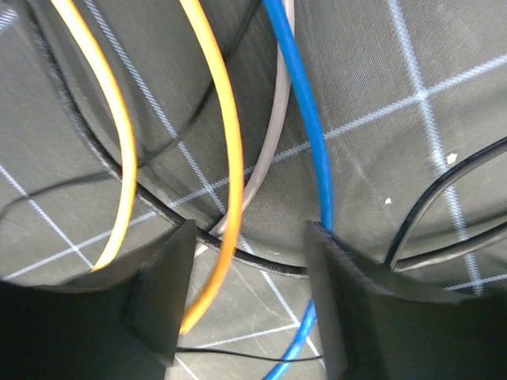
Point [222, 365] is 0 cm above the work surface.
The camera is 14 cm above the work surface.
